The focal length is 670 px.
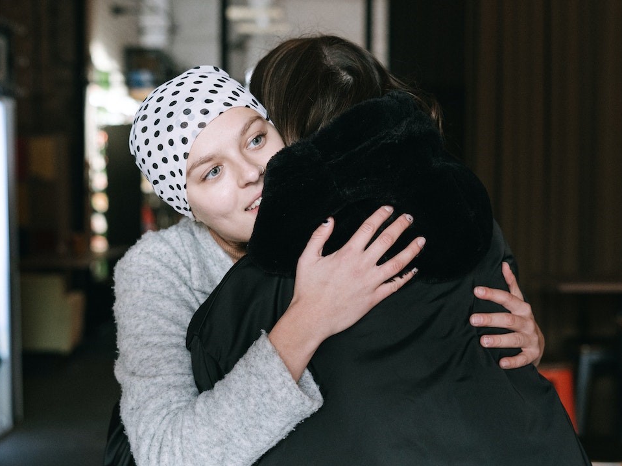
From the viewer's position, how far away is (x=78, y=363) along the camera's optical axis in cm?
511

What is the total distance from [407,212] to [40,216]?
531cm

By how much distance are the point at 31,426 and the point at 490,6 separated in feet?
12.1

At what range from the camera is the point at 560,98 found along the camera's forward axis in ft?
13.8

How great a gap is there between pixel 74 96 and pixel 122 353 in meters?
5.82

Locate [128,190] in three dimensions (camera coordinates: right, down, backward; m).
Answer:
(-1.70, -0.39, -6.29)

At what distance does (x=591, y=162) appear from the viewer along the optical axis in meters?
4.21

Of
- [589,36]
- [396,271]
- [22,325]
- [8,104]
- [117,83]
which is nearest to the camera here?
[396,271]

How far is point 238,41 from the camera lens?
6.02 metres

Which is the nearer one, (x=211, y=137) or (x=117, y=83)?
(x=211, y=137)

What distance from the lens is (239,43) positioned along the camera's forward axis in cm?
602

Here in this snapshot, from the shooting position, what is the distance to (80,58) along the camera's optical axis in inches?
249

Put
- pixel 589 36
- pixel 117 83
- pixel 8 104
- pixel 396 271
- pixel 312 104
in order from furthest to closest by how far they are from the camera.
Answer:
pixel 117 83 > pixel 589 36 > pixel 8 104 > pixel 312 104 > pixel 396 271

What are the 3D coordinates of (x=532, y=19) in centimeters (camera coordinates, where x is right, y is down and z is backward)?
(140, -135, -423)

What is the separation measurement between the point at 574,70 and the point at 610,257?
3.96 feet

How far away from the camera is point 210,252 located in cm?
110

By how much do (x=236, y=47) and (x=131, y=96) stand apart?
136 centimetres

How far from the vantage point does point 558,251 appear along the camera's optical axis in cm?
430

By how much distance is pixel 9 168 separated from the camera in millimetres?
3451

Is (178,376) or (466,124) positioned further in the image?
(466,124)

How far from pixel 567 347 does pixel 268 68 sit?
322 cm

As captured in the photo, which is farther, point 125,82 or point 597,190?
point 125,82

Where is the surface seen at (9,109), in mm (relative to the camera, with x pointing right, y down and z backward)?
(-1538, -632, -3453)
